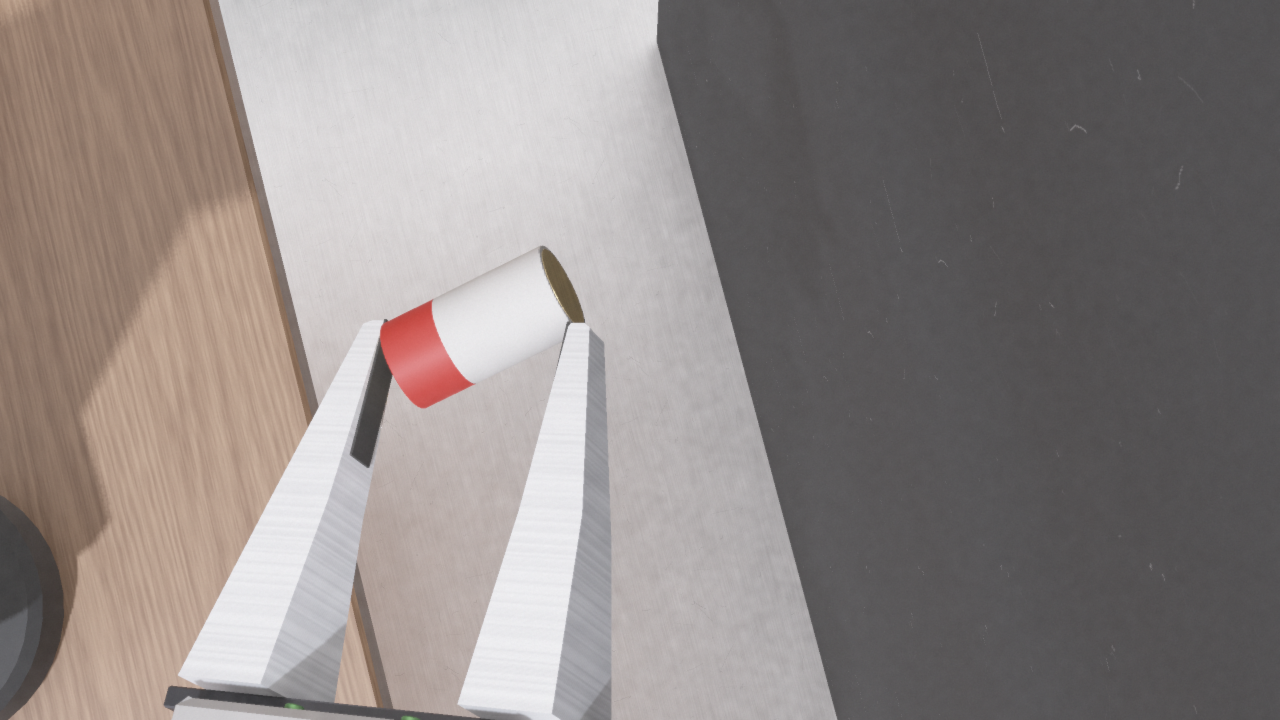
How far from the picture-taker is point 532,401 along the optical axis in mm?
1711

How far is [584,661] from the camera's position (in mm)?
529

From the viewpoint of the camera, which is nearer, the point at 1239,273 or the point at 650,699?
the point at 1239,273

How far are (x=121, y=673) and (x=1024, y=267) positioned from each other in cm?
35.5

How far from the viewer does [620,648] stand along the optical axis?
1.693 m

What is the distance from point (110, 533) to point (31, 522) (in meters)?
0.027

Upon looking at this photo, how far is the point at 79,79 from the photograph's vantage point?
0.773m

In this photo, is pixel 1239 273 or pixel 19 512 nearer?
pixel 1239 273

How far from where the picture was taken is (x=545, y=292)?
1.863 feet

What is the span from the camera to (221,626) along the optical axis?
0.559 meters

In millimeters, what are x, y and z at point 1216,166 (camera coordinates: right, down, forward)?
(109, -36, 405)

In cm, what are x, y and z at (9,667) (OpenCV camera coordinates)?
(-21.0, 10.3, 71.8)

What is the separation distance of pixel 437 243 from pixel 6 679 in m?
1.027

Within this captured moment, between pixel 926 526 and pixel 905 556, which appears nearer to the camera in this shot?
pixel 926 526

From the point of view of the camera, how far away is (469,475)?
5.596 ft

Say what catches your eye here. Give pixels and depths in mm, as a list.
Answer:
- battery (480, 327): 572 mm

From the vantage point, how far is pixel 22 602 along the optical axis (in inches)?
28.35

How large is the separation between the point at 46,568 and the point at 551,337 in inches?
10.01
